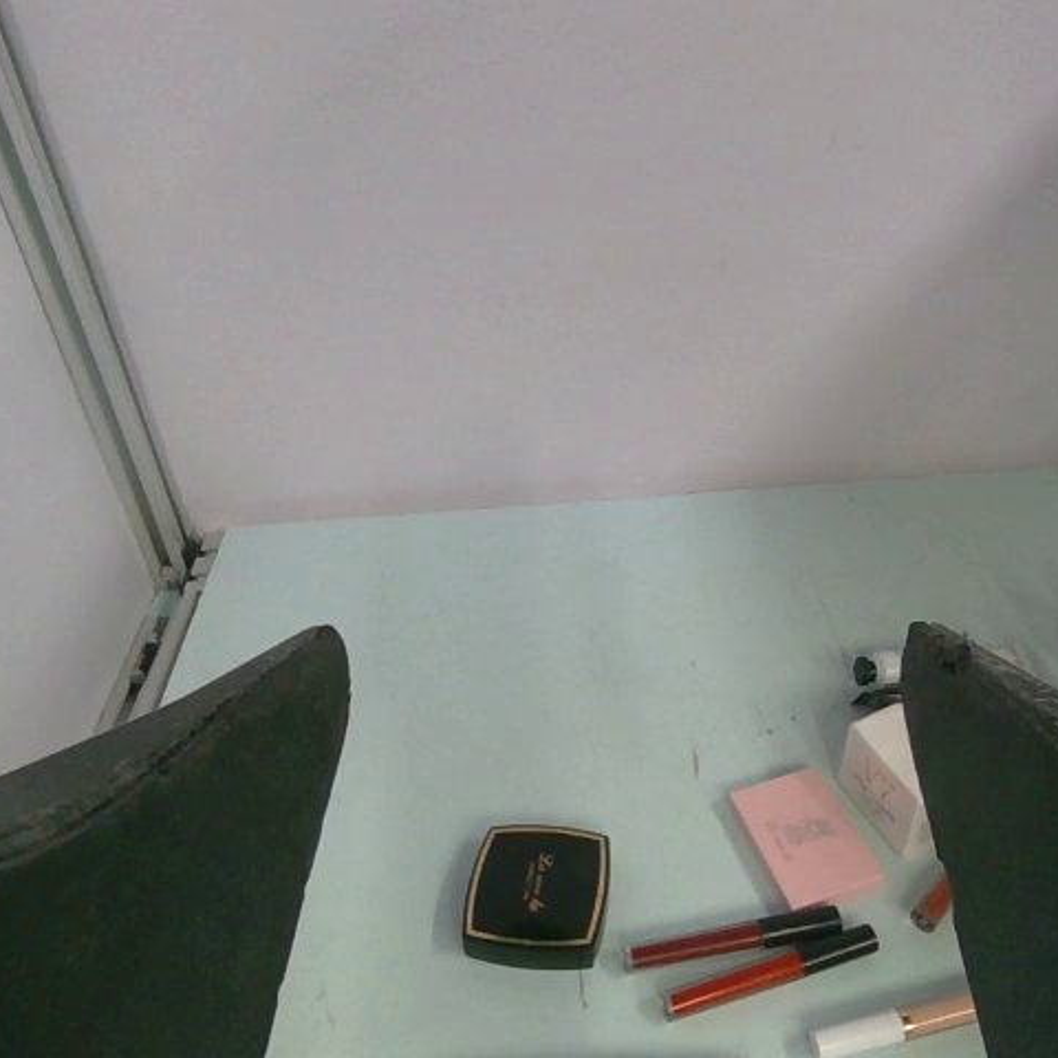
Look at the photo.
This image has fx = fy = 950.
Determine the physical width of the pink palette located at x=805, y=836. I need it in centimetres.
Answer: Approx. 5.3 centimetres
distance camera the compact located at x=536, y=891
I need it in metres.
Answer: Approx. 0.448 metres
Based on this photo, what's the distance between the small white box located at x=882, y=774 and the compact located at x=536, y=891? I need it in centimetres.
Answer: Approx. 18.1 centimetres
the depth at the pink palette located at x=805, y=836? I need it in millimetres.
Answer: Approx. 484 millimetres
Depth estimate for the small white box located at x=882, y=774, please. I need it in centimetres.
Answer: Approx. 47.7 centimetres
